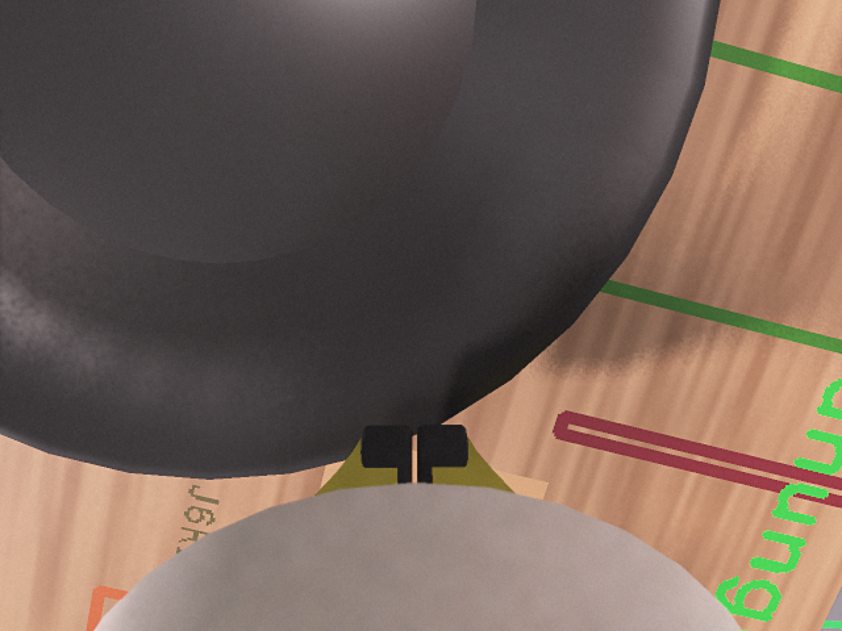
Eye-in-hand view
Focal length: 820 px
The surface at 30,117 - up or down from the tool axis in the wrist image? Up from the camera's view.
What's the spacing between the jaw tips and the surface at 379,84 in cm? I estimate 7.5 centimeters.
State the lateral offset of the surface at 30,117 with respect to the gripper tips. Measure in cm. Roughly 7.6 centimeters to the left for the surface at 30,117.
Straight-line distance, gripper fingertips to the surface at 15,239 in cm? Estimated at 9.4 centimeters.
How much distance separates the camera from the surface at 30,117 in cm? Around 16.3 centimeters.
